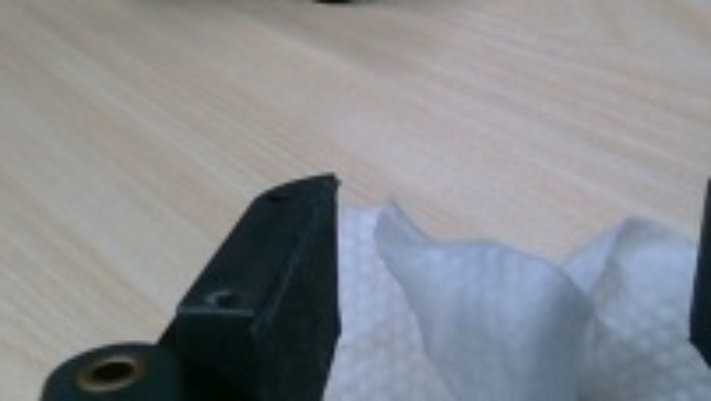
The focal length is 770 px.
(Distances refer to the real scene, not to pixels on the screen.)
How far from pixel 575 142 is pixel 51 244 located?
0.436ft

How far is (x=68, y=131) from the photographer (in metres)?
0.23

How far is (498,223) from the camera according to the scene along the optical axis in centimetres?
17.3

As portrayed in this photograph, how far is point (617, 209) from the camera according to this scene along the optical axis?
168 millimetres

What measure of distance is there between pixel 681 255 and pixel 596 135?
0.06m

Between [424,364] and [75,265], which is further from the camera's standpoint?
[75,265]

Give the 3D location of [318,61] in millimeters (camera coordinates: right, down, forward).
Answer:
(-10, -40, 220)

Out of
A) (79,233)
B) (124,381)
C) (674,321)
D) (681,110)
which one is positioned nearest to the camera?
(124,381)

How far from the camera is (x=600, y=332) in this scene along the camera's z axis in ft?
0.45

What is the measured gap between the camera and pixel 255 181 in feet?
0.65

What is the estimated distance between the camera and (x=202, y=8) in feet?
0.81

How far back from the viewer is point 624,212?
0.548 feet

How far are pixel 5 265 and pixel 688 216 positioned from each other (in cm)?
16.4

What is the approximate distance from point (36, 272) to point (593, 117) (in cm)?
14.2

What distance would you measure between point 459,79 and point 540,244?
0.06m

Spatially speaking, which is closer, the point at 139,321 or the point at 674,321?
the point at 674,321

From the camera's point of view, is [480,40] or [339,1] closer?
[480,40]

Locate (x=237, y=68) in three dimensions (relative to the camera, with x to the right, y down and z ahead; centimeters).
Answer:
(-3.3, -3.8, 22.5)

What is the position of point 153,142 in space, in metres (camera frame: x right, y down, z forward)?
(-0.054, -0.016, 0.215)

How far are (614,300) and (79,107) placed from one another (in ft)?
0.54

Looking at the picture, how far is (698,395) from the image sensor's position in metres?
0.13

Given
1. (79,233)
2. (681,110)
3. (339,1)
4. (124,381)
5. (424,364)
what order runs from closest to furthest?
(124,381)
(424,364)
(681,110)
(79,233)
(339,1)

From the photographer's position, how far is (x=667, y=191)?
16.7 cm
